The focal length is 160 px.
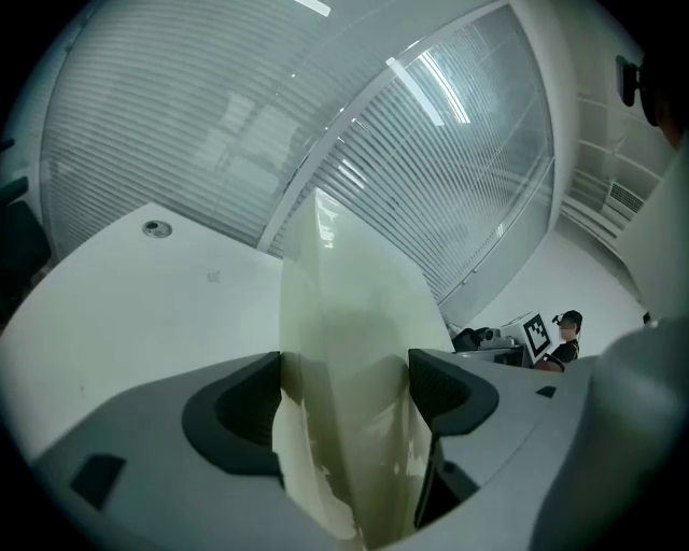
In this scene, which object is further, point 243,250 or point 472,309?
point 472,309

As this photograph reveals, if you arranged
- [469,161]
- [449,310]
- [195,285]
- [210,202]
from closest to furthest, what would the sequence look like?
[195,285], [210,202], [469,161], [449,310]

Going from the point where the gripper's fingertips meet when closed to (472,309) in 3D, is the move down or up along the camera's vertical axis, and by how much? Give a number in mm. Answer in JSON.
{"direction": "down", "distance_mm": 290}

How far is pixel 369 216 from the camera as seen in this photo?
0.505 metres

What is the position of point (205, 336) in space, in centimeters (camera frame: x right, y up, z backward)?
(-20.1, -8.8, -18.0)

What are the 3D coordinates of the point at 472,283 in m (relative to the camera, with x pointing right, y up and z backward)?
(0.891, -0.066, -0.984)

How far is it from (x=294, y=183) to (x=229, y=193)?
17.0 cm

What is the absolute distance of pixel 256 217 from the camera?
0.399m

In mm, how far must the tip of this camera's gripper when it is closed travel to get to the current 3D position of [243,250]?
384

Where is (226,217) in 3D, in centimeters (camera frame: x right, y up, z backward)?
(-32.4, 15.3, -36.8)

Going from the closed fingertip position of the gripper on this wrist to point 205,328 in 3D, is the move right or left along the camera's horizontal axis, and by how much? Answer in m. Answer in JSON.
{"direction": "left", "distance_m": 0.214}

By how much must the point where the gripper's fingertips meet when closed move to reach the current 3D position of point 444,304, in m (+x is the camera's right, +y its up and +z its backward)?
(0.668, -0.153, -0.908)

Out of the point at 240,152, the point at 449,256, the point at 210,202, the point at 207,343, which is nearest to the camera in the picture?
the point at 207,343

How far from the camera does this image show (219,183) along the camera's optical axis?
1.018 feet

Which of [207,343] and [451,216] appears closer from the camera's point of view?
[207,343]

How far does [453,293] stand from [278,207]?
1.102 meters

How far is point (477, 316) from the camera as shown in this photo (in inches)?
60.24

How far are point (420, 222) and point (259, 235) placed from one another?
21.85 inches

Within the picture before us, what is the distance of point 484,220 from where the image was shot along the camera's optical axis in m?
0.664

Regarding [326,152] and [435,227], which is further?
[435,227]

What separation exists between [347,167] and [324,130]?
11.2 centimetres

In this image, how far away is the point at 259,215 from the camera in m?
0.399

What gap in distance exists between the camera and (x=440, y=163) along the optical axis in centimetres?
44.1

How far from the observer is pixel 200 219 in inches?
13.40

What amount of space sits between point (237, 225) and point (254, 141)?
222 millimetres

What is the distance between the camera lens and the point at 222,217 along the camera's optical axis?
1.194 feet

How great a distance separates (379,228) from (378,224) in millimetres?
17
